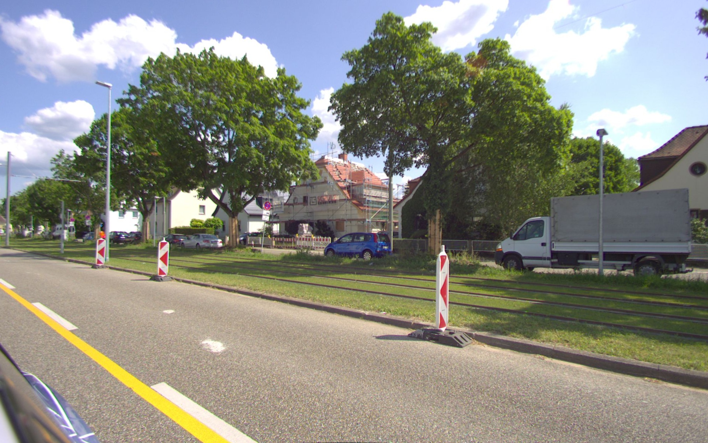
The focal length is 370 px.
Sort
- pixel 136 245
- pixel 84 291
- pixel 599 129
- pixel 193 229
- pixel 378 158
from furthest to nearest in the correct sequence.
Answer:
1. pixel 193 229
2. pixel 136 245
3. pixel 378 158
4. pixel 599 129
5. pixel 84 291

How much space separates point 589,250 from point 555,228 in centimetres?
126

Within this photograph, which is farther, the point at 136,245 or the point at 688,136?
the point at 136,245

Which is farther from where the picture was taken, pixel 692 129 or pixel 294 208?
pixel 294 208

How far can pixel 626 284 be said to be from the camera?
1036 cm

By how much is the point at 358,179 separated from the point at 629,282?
3151 cm

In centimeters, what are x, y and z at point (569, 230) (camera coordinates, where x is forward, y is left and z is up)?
(1289, -775, -37)

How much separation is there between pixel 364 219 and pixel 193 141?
18.6 metres

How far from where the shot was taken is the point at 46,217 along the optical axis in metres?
65.6

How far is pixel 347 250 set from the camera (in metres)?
19.6

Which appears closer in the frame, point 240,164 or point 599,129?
point 599,129

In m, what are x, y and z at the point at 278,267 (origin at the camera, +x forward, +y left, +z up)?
(16.34, 3.12, -2.03)

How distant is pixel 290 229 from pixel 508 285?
31.5 metres

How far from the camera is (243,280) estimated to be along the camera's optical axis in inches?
459

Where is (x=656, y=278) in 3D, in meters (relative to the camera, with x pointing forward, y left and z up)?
(10.11, -8.46, -1.55)

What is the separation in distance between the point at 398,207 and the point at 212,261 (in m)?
18.9

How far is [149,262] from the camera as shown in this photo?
19.5m

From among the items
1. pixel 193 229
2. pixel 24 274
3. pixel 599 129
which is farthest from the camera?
pixel 193 229

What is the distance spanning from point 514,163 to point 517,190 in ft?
30.8

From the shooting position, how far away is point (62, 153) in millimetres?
47542

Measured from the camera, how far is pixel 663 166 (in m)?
23.1

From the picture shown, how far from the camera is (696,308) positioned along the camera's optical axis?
7.45 m

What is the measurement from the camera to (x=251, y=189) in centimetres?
2768
